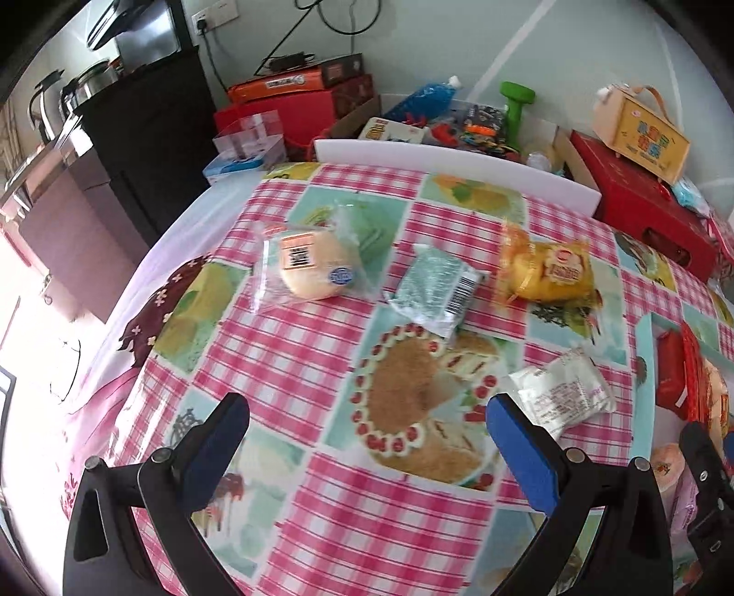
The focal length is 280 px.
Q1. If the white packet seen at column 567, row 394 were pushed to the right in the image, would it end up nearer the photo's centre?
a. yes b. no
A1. b

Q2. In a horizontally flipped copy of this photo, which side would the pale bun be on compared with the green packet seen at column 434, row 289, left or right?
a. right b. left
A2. a

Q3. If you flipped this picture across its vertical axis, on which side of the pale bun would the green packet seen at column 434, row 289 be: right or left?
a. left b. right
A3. a

